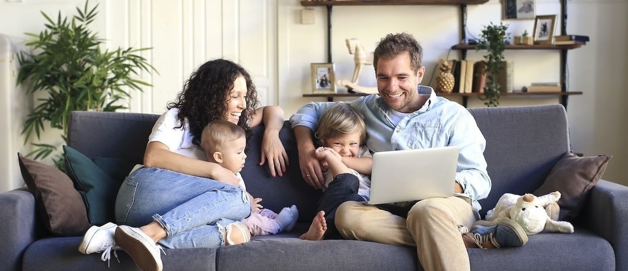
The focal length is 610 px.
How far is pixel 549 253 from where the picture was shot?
1.91m

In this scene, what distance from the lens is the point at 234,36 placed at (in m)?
4.52

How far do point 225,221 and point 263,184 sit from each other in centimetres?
40

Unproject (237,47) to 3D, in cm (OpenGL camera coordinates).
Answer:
(-57, 65, -452)

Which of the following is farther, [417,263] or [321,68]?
[321,68]

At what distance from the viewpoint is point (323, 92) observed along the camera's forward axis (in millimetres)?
4422

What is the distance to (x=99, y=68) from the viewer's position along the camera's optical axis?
4199mm

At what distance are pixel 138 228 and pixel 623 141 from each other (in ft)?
12.8

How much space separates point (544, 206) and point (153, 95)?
10.4ft

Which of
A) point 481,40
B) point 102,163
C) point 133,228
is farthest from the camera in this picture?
point 481,40

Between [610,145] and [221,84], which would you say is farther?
[610,145]

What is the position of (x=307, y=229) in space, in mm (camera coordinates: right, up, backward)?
(-25, -356, -2314)

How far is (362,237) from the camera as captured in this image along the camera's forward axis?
199cm

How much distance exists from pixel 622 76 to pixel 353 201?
10.7 ft

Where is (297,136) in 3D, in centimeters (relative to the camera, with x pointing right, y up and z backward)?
(-7, -1, -246)

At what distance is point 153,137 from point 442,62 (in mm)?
2675

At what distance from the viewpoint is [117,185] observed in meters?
2.29

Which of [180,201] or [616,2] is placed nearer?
[180,201]

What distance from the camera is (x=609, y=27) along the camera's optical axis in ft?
14.7

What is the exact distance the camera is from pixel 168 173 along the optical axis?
211 centimetres

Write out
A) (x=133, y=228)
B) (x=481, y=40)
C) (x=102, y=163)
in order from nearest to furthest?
(x=133, y=228), (x=102, y=163), (x=481, y=40)

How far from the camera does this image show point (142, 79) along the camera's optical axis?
4.53 m

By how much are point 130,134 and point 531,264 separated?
5.18 ft
